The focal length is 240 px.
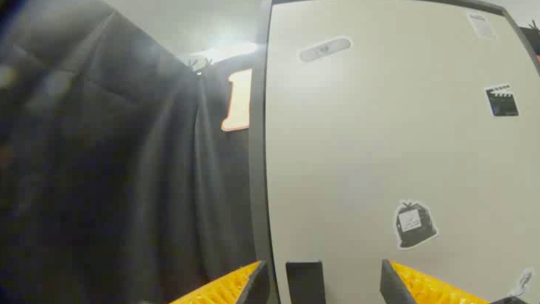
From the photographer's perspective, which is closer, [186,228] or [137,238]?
[137,238]

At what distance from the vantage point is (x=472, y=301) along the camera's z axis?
0.05 metres

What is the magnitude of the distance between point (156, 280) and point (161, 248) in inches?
4.69

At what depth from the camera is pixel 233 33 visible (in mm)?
1484

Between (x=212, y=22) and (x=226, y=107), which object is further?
(x=212, y=22)

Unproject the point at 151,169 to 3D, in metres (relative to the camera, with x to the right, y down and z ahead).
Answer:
(-0.374, 0.054, 0.683)

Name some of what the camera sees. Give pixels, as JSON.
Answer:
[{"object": "shut shoe cabinet door", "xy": [413, 187]}]

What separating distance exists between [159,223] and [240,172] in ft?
1.09

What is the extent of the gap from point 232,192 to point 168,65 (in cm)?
55.5

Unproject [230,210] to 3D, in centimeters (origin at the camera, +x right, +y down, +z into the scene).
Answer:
(-13.8, 21.7, 78.2)

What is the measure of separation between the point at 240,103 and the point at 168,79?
0.29 m

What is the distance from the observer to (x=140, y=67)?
635 mm

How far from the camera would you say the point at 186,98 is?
0.87 metres

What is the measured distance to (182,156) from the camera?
811mm

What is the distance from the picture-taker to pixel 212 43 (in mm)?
1518

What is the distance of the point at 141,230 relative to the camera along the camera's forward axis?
607 mm

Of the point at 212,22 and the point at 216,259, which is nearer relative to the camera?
the point at 216,259

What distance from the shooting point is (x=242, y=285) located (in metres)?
0.11
